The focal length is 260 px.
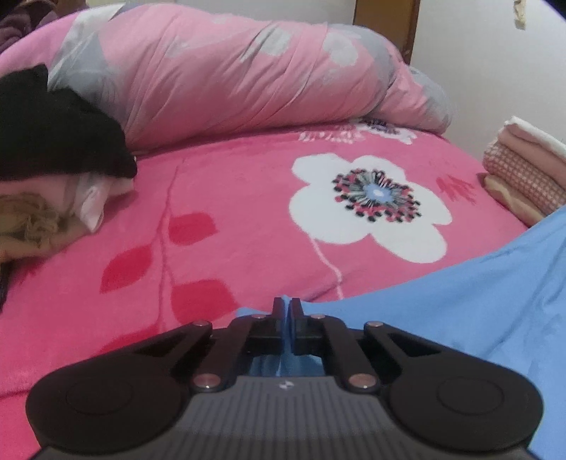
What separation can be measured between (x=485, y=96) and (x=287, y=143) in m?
1.45

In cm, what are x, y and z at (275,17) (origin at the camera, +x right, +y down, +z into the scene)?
(-8.8, -190.1, 162.5)

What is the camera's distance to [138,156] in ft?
1.09

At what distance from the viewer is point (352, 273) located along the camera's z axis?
0.701 ft

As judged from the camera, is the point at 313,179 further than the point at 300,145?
No

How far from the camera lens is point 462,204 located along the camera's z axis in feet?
1.17

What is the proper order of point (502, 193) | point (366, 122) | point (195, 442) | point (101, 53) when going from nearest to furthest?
1. point (195, 442)
2. point (101, 53)
3. point (502, 193)
4. point (366, 122)

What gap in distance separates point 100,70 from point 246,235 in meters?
0.29

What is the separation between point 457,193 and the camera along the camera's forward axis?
0.38m

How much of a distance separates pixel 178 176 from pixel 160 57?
176mm

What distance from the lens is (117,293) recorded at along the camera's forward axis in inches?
6.59

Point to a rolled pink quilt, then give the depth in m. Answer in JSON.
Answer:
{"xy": [230, 78], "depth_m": 0.324}

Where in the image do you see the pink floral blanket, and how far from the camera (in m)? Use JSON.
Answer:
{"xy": [230, 198], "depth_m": 0.275}

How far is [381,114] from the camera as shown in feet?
2.06

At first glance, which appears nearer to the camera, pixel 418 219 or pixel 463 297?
pixel 463 297

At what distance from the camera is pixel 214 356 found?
0.07 m

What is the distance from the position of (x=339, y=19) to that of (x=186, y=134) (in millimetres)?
2452

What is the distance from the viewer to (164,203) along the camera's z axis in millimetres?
256

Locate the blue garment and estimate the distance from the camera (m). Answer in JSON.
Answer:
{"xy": [478, 301], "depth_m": 0.180}

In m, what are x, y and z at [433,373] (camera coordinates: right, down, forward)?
(0.041, 0.036, 0.057)
